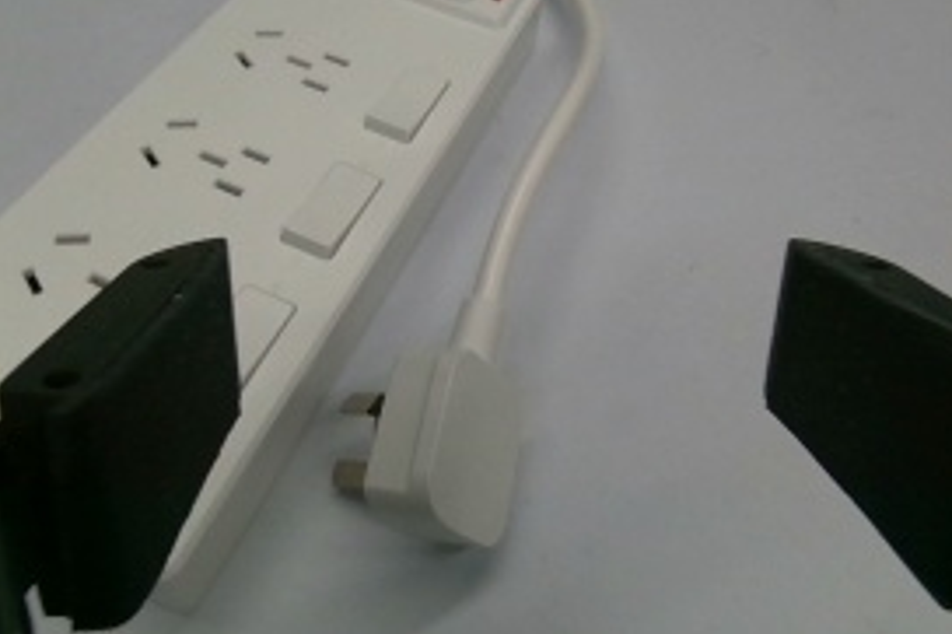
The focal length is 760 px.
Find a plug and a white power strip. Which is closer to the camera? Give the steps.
Plug: at (432, 481), depth ≈ 14.5 cm
White power strip: at (288, 145), depth ≈ 20.2 cm
Comparison: 14.5 < 20.2
Closer to the camera: plug
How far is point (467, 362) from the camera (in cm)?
15.8
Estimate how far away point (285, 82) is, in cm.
21.6
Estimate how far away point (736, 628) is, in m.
0.165
